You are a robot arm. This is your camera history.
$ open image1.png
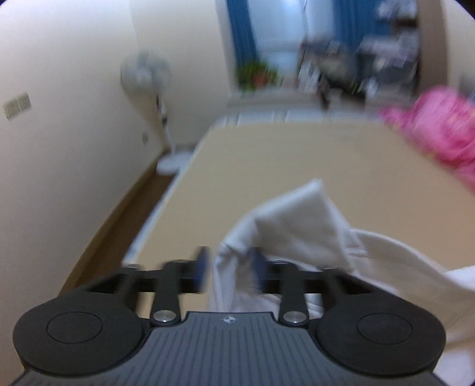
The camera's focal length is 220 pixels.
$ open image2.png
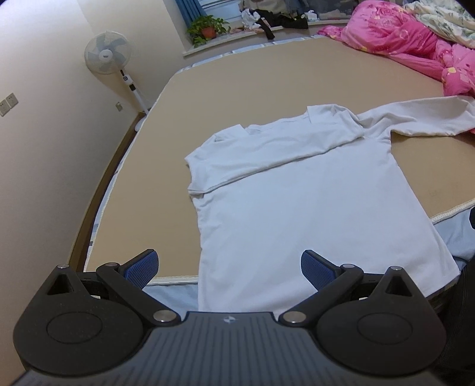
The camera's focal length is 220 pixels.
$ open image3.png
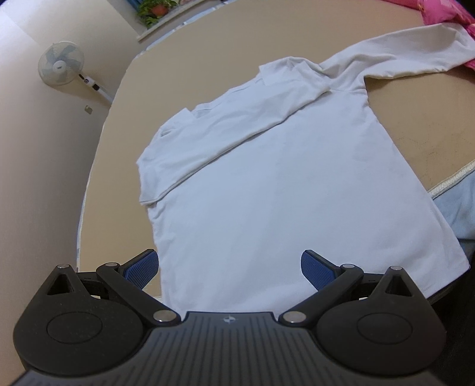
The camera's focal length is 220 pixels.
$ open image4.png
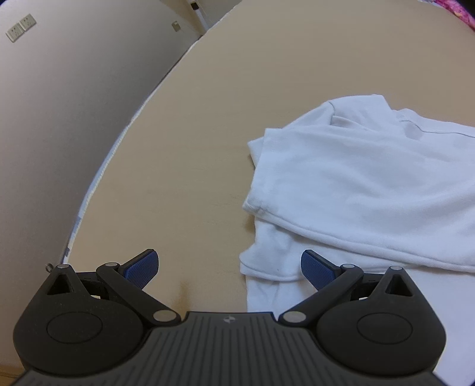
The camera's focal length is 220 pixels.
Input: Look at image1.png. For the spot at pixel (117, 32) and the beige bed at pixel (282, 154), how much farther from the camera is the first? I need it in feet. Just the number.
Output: 1.1
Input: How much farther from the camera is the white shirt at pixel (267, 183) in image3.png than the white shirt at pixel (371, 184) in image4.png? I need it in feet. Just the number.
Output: 0.5
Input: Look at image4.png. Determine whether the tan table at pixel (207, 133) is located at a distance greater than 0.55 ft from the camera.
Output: Yep.
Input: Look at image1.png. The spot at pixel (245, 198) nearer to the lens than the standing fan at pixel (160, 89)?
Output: Yep.
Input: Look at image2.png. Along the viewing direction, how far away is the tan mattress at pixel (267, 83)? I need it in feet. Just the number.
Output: 2.8
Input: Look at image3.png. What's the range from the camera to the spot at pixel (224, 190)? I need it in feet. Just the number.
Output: 1.3
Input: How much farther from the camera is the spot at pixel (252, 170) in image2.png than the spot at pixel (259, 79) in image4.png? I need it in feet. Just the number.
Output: 0.5
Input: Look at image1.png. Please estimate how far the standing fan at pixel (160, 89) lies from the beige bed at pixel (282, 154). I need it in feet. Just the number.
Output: 4.3
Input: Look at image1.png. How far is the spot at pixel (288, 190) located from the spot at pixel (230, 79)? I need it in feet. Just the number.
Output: 5.1
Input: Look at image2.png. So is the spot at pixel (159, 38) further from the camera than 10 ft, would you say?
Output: Nope.
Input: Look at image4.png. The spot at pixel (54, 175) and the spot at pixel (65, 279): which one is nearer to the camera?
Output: spot at pixel (65, 279)
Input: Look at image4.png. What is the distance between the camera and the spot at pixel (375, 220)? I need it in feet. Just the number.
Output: 0.6
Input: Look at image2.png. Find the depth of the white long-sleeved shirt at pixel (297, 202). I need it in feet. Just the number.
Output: 1.4
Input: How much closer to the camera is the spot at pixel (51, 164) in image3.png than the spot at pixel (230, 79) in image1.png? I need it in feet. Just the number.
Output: 1.8
